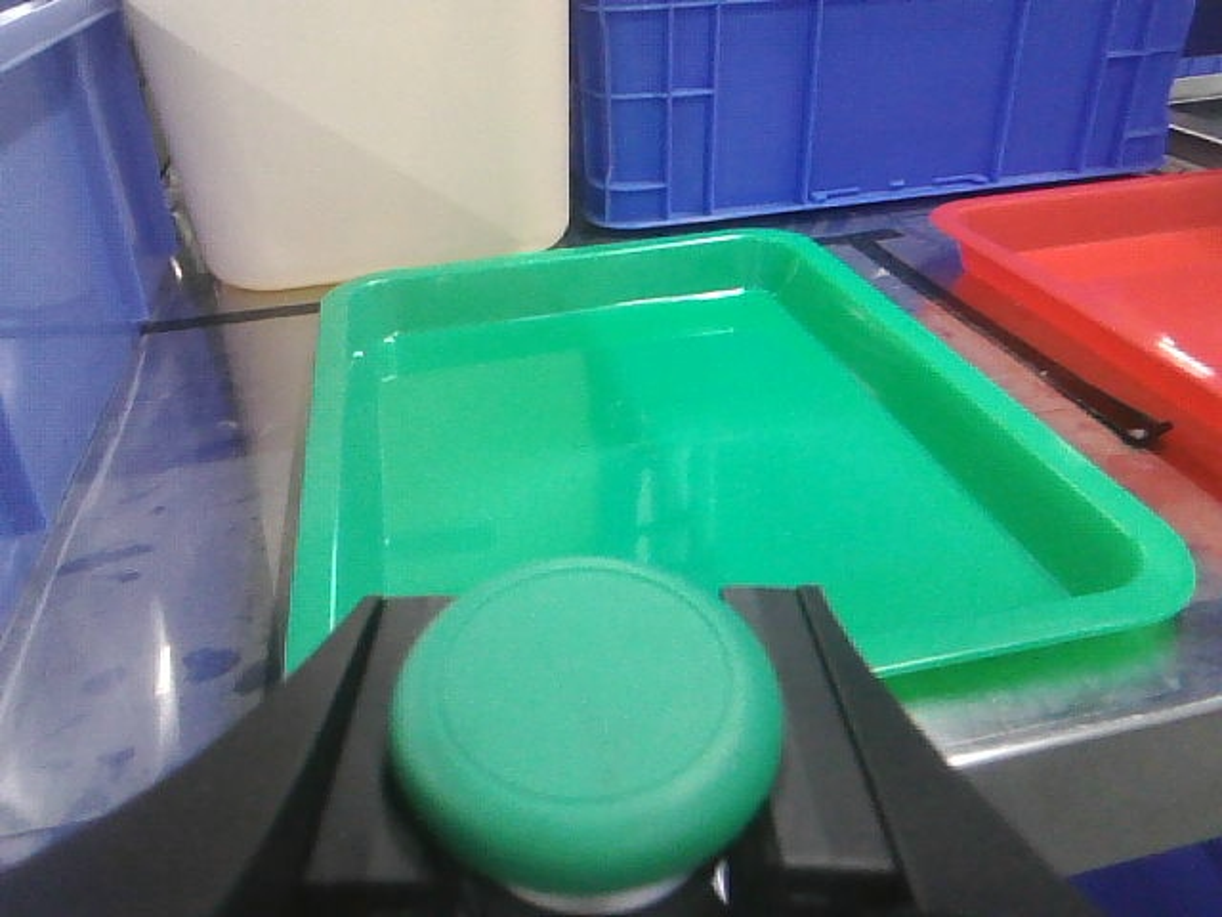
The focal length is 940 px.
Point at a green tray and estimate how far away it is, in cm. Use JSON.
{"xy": [711, 409], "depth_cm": 41.7}
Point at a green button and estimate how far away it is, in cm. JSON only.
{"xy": [587, 707], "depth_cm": 8.5}
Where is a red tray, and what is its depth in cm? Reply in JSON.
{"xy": [1100, 272], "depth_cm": 52.4}
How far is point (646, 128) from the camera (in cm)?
57.9
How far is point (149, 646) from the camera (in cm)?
30.5
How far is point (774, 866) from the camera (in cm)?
7.5
